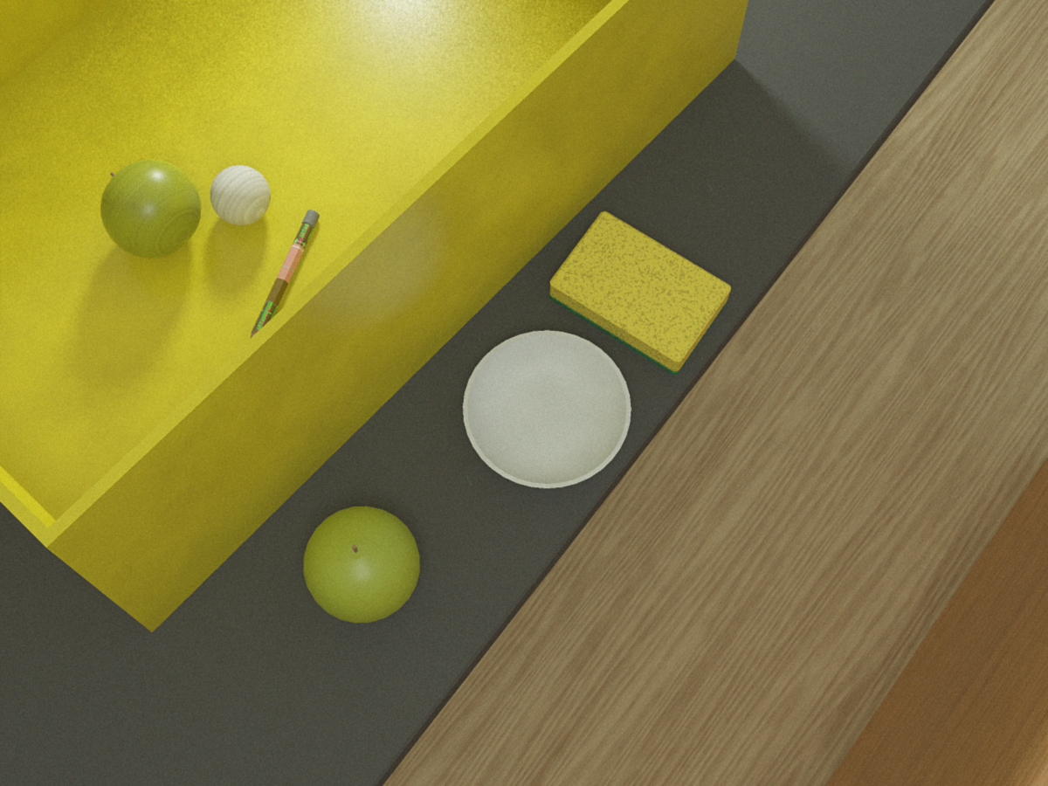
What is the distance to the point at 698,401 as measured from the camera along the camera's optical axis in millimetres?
1804

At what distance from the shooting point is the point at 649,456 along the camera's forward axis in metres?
1.778

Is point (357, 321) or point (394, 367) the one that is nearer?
point (357, 321)

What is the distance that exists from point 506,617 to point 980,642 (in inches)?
21.60

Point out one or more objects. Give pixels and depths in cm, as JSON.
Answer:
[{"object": "sponge", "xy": [639, 293], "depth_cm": 99.5}, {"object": "ball", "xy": [240, 195], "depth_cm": 100.5}]

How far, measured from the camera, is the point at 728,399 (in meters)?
1.805

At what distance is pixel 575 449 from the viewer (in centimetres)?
97.8

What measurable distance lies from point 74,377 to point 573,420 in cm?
35.0

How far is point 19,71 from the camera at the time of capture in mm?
1087

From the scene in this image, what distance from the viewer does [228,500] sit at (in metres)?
0.887

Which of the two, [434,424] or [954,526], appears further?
[954,526]

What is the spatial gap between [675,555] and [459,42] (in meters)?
0.823

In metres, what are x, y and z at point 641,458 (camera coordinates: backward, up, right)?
(-1.777, -0.082, 0.146)

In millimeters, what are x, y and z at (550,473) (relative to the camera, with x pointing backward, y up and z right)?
(-966, -55, 18)

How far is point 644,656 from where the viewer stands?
169.0 centimetres

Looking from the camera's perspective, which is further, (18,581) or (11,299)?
(11,299)

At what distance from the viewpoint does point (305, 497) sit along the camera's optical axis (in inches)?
38.23

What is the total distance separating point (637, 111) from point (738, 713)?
0.894 metres
